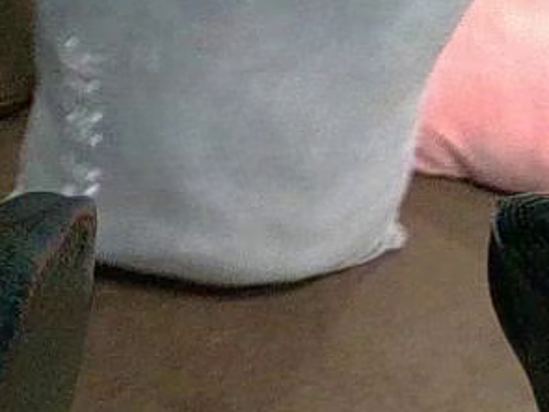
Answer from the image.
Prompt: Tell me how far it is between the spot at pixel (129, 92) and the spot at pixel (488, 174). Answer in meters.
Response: About 0.302 m, straight-line.

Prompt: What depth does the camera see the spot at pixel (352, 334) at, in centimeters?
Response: Somewhere near 51.2 cm.

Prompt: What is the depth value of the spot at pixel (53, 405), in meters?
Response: Roughly 0.079 m.

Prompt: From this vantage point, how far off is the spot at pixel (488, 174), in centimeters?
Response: About 56.5 cm from the camera.

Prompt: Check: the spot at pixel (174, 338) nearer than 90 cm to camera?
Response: yes

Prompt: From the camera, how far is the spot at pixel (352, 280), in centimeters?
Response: It's about 52.9 cm away.

